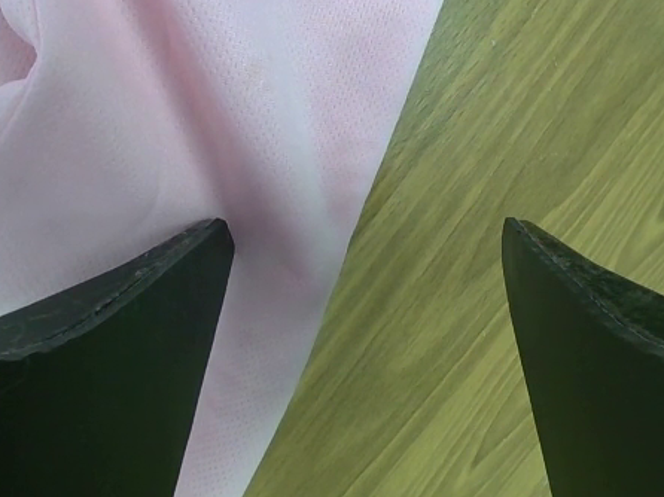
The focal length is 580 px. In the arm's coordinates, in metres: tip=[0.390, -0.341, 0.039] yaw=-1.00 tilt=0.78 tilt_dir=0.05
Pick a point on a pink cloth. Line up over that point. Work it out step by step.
Pink cloth: pixel (171, 2)
Going straight down, the gripper lands at: (343, 214)
Error right in the image ~ -0.041 m
Error up in the image ~ 0.056 m
Image right, in the arm's axes = (cos(yaw), sin(yaw)) = (cos(-1.00), sin(-1.00)) = (0.540, -0.841)
Image up, in the arm's axes = (-sin(yaw), cos(yaw)) = (0.841, 0.540)
Move = error right * image right + error up * image up = -0.041 * (0.540, -0.841) + 0.056 * (0.841, 0.540) = (0.025, 0.065) m
New position = tip + move = (0.390, -0.341) + (0.025, 0.065) = (0.415, -0.276) m
Length of the move = sqrt(0.025**2 + 0.065**2) = 0.070 m
Lined up already (within 0.02 m)? 0.070 >= 0.02, so no
